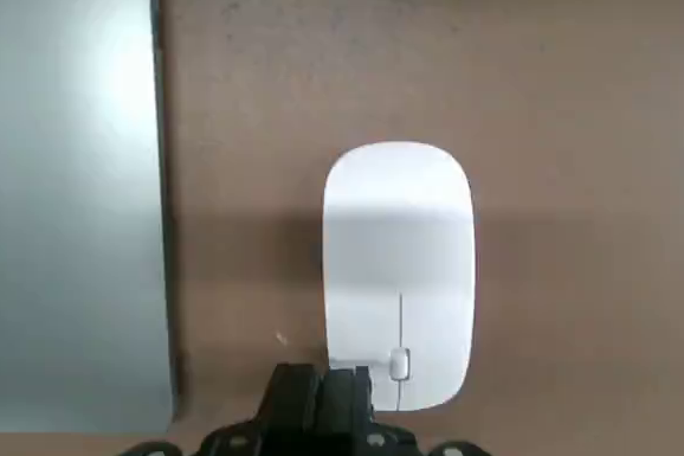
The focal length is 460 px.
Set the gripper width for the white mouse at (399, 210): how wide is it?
The white mouse at (399, 210): about 61 millimeters.
